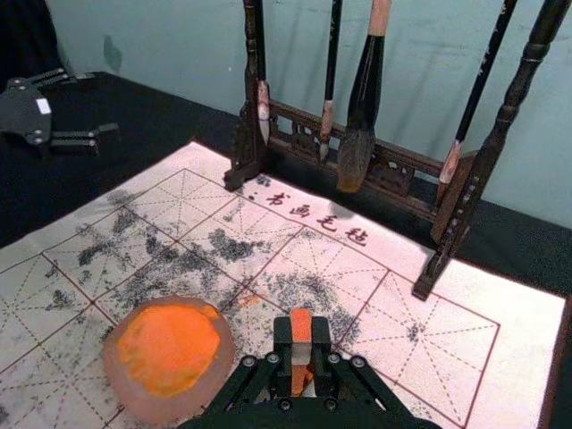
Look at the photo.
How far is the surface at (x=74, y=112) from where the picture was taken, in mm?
614
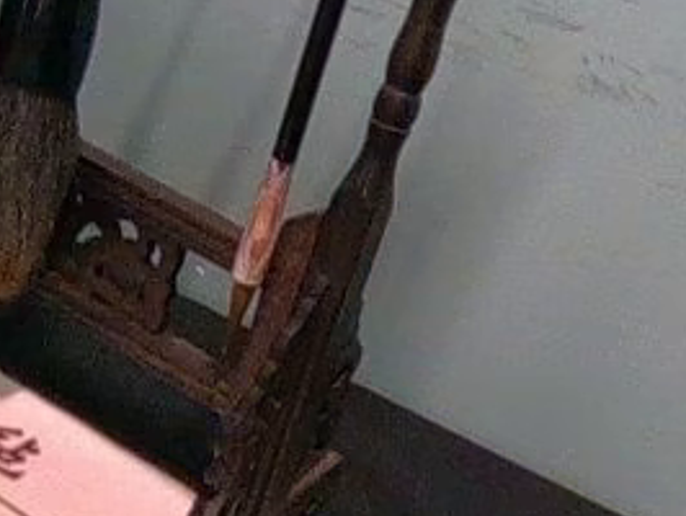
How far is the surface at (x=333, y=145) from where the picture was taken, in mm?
436
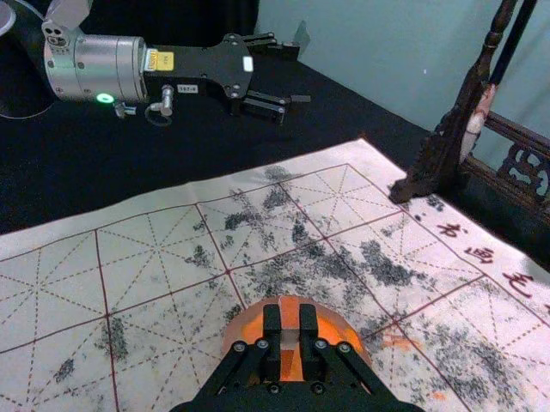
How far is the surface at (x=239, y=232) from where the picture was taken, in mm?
329
